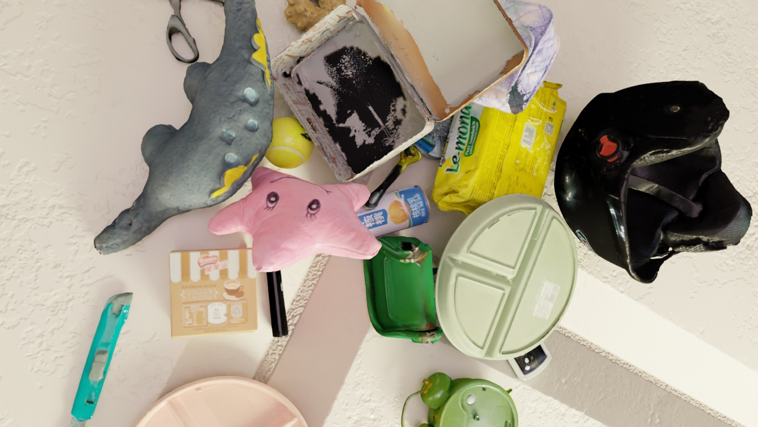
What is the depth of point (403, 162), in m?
0.697
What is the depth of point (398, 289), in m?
0.644
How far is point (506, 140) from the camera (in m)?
0.714
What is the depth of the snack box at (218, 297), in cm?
63.2
